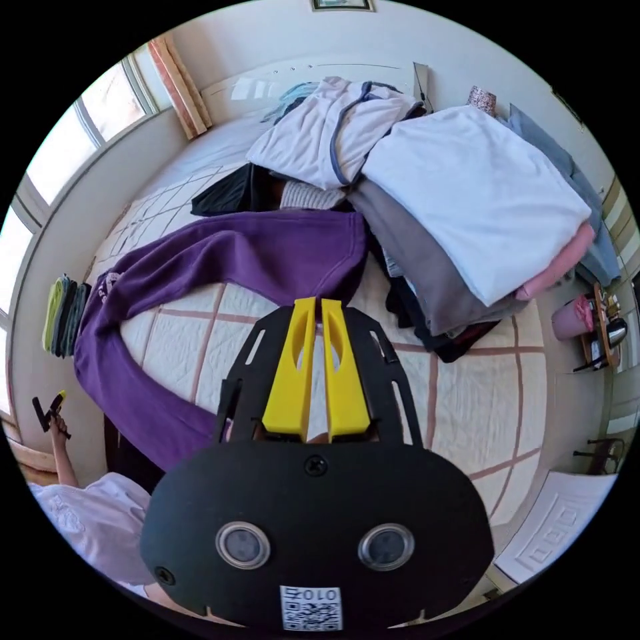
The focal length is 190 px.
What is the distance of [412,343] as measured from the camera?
0.232m

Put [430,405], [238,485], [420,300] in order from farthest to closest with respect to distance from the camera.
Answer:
[430,405] > [420,300] > [238,485]

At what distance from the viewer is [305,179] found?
0.205 m

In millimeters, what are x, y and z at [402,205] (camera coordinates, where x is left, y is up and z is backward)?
(-77, 116, -146)

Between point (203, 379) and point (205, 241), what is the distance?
0.798 ft

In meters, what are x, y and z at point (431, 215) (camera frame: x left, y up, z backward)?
(-0.091, 0.092, -0.122)

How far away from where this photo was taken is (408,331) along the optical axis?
238 millimetres

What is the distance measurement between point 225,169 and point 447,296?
2.520 feet

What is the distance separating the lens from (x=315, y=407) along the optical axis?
218 mm

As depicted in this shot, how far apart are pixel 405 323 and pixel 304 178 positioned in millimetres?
239

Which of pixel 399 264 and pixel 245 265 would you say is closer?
pixel 399 264

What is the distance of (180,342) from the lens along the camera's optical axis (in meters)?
0.270

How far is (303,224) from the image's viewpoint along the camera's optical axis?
25.6cm

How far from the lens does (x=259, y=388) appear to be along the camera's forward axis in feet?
0.231

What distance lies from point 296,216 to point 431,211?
202 millimetres

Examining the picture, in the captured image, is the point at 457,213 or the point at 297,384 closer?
the point at 297,384

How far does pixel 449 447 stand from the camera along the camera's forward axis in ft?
0.576

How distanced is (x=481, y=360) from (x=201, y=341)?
0.426m

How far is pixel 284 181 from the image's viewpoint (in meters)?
0.294

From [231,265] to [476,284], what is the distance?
328 millimetres

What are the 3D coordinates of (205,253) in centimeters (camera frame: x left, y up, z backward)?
(20.3, 12.8, -27.4)

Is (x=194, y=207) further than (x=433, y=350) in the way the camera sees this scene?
Yes

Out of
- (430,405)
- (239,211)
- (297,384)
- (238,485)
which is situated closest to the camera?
(238,485)
